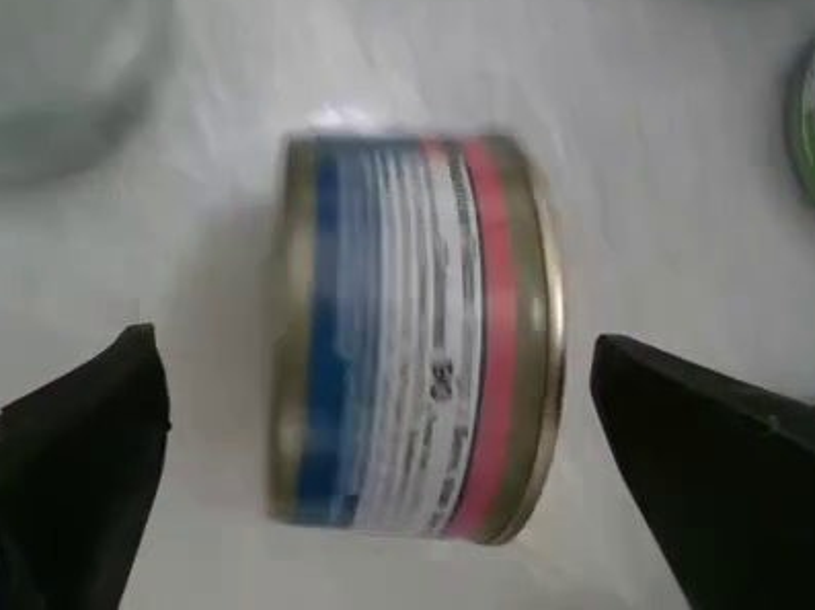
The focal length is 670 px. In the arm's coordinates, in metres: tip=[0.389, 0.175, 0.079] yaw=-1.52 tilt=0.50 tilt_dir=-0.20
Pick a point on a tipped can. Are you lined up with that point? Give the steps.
Tipped can: at (419, 333)
Going straight down, the gripper lands at: (393, 357)
Error right in the picture ≈ 0.004 m
Error up in the picture ≈ 0.004 m
Picture right, in the arm's axes = (cos(yaw), sin(yaw)) = (cos(-1.52), sin(-1.52)) = (0.051, -0.999)
Picture up, in the arm's axes = (-sin(yaw), cos(yaw)) = (0.999, 0.051)
Move = error right × picture right + error up × picture up = 0.004 × (0.051, -0.999) + 0.004 × (0.999, 0.051) = (0.004, -0.004) m
New position = tip + move = (0.389, 0.175) + (0.004, -0.004) = (0.393, 0.171) m
Length of the move = √(0.004² + (-0.004)²) = 0.006 m
Lined up (within 0.02 m)? 0.006 < 0.02, so yes
